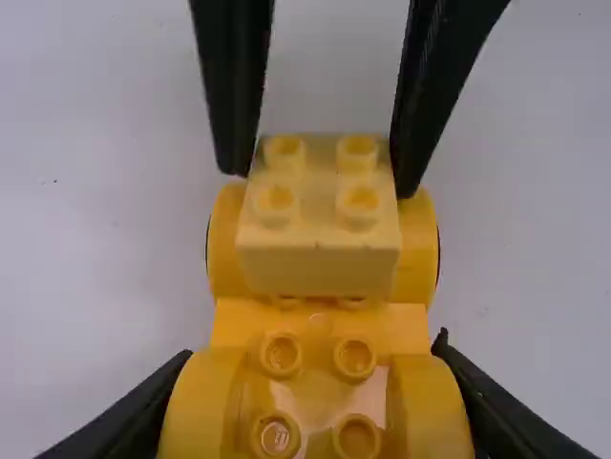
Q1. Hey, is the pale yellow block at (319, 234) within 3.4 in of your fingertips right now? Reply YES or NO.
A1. YES

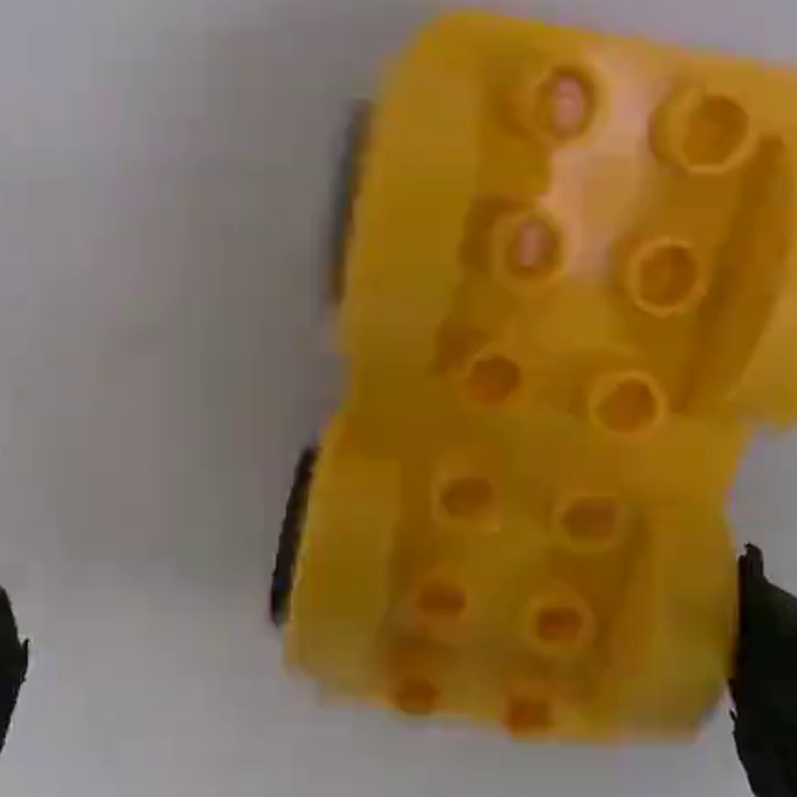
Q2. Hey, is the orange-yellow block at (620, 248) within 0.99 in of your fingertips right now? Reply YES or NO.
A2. NO

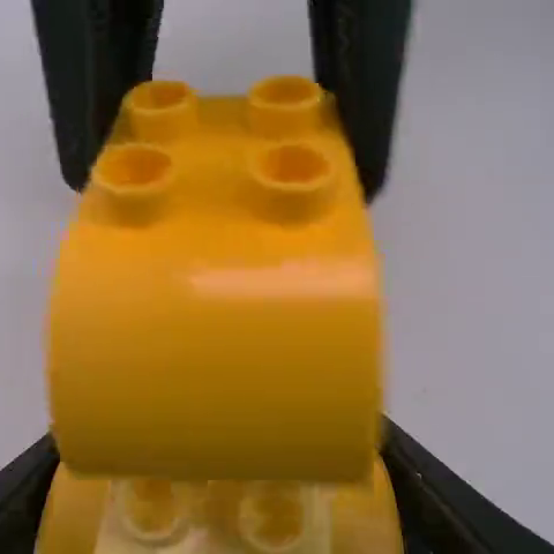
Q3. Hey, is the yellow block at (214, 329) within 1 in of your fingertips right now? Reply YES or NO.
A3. NO

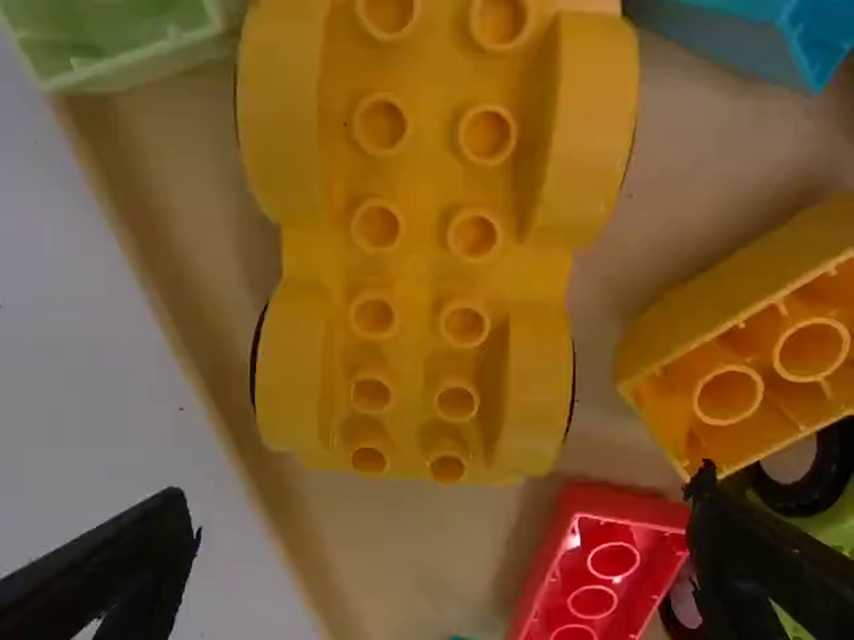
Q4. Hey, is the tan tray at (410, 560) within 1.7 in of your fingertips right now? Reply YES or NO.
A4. NO

